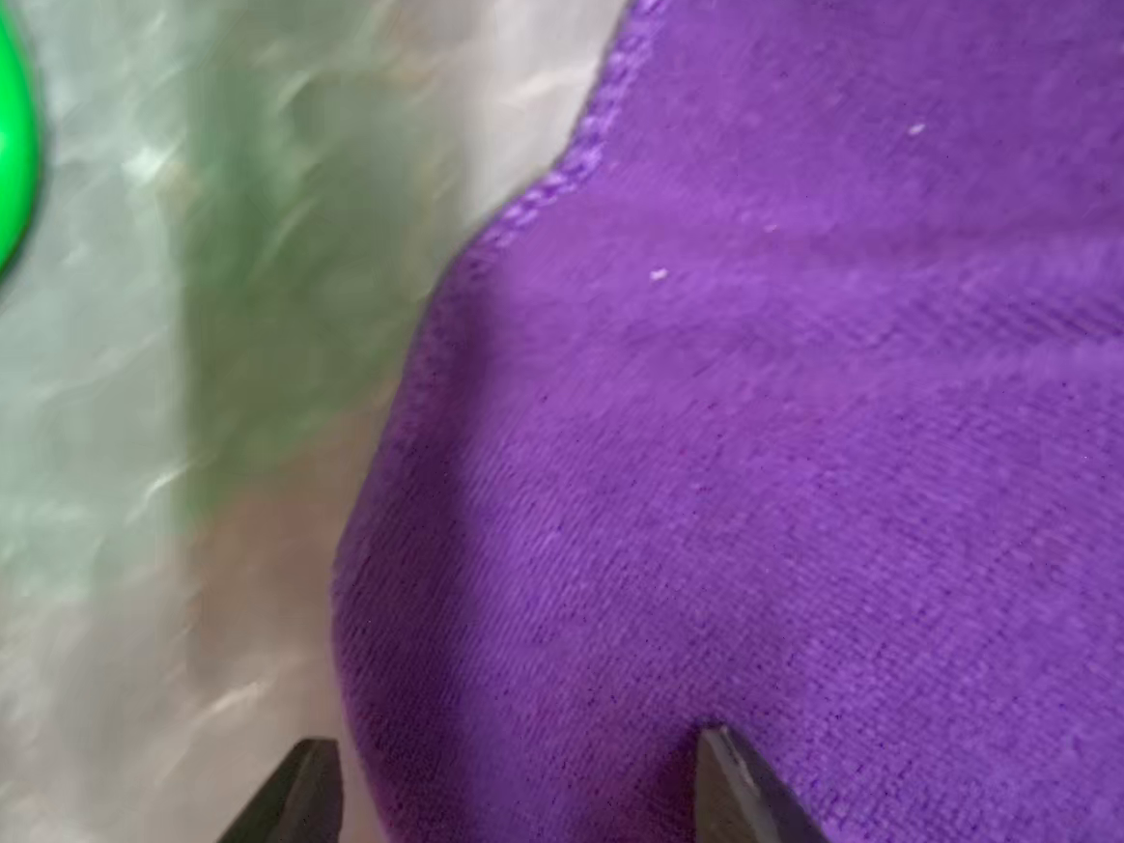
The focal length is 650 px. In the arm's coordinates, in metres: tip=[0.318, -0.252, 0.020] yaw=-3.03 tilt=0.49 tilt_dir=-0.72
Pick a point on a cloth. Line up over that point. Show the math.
Cloth: at (921, 436)
Going straight down, the gripper lands at: (541, 725)
Offset right in the picture ≈ 0.051 m
Offset up in the picture ≈ 0.047 m
Picture right, in the arm's axes = (cos(yaw), sin(yaw)) = (cos(-3.03), sin(-3.03)) = (-0.994, -0.111)
Picture up, in the arm's axes = (-sin(yaw), cos(yaw)) = (0.111, -0.994)
Move = offset right × picture right + offset up × picture up = 0.051 × (-0.994, -0.111) + 0.047 × (0.111, -0.994) = (-0.045, -0.052) m
Goal = tip + move = (0.318, -0.252) + (-0.045, -0.052) = (0.273, -0.304) m
Distance to move = √((-0.045)² + (-0.052)²) = 0.069 m
Lined up before the move (within 0.02 m)? 0.069 ≥ 0.02, so no
